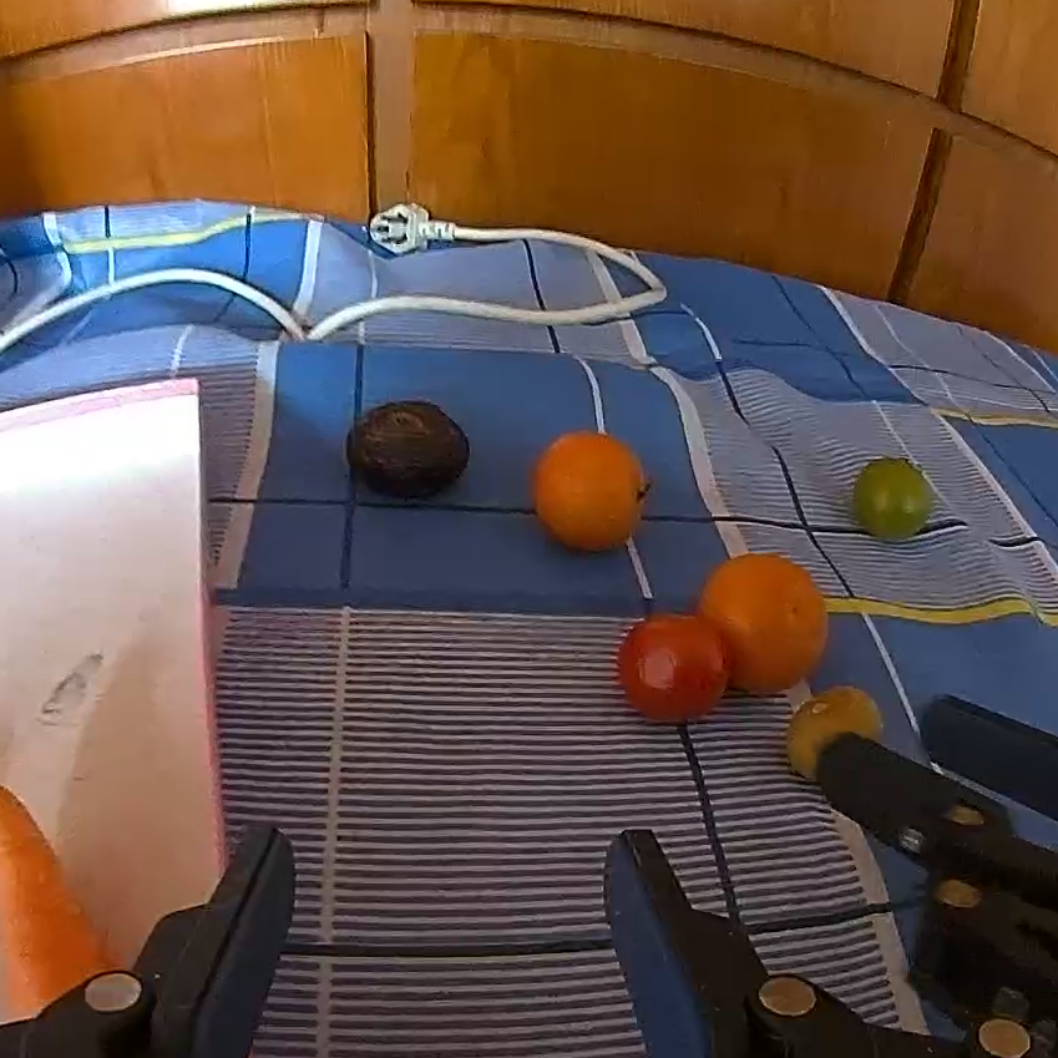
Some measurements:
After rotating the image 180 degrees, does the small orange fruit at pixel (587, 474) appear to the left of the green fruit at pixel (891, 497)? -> no
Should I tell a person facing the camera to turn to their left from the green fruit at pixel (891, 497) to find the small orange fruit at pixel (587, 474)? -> no
